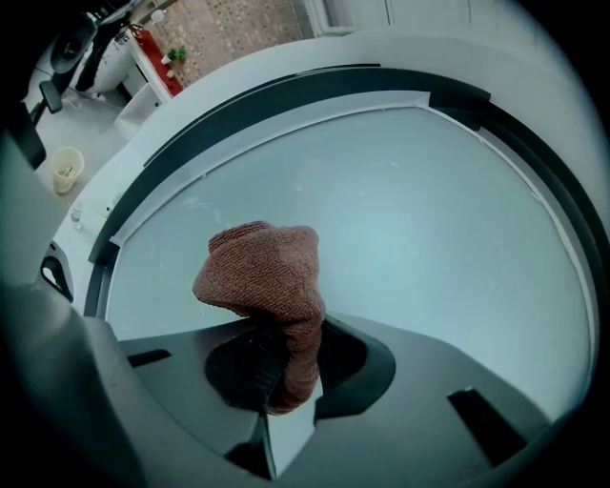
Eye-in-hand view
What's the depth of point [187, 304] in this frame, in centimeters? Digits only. 15.2
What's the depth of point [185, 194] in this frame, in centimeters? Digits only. 31.3
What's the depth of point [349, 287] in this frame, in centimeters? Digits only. 11.8
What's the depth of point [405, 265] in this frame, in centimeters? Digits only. 11.2
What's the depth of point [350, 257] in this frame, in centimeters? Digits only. 13.0
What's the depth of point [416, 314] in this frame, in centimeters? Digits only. 9.2
